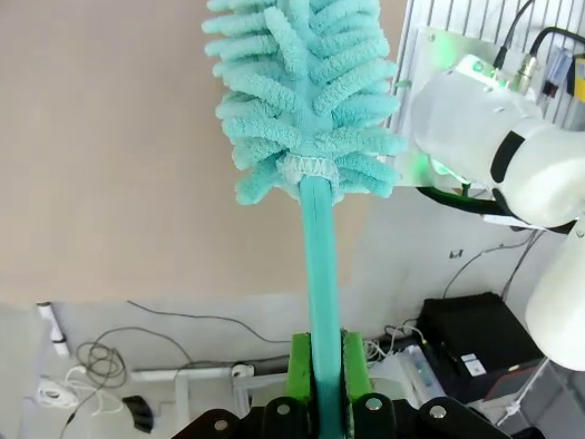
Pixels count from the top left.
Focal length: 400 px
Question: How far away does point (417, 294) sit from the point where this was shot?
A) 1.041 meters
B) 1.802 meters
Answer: B)

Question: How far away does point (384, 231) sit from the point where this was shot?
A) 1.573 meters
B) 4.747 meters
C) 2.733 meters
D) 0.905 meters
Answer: A)

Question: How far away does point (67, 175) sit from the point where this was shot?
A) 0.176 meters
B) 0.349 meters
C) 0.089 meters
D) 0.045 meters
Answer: B)

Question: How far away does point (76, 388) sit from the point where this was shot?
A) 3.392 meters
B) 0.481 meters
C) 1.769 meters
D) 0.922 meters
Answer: C)

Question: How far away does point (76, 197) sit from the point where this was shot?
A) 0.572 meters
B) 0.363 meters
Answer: B)

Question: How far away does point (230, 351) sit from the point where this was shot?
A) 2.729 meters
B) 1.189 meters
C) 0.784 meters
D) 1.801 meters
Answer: D)

